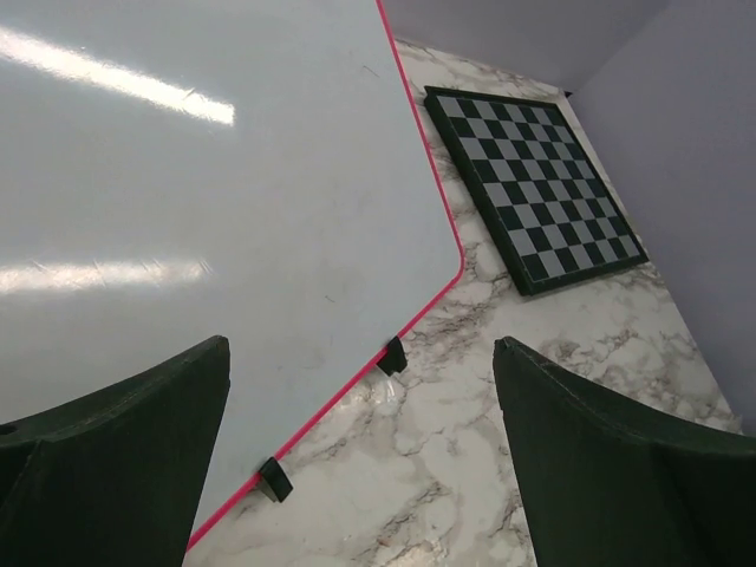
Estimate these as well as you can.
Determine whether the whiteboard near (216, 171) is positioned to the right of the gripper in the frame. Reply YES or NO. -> NO
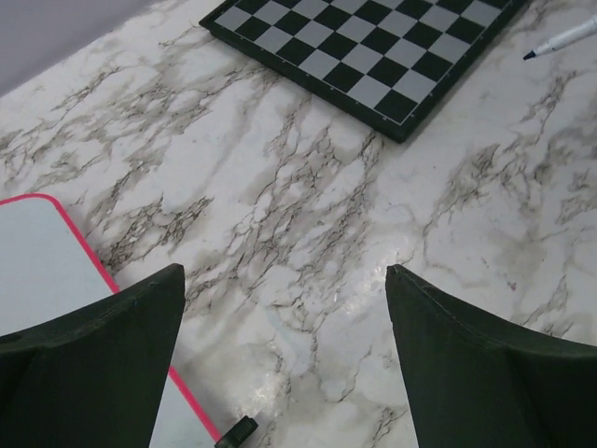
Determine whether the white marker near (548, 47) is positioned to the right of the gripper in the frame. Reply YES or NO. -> YES
